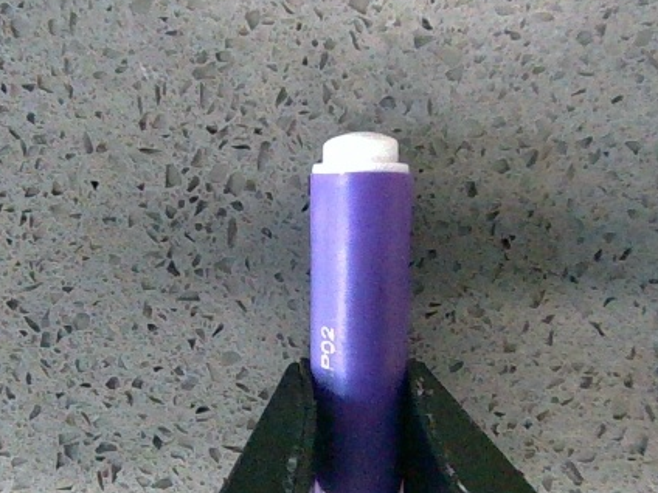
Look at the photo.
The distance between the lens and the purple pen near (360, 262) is 90 millimetres.
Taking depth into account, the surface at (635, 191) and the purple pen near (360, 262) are 48 millimetres apart.
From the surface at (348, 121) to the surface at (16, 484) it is 84 millimetres.
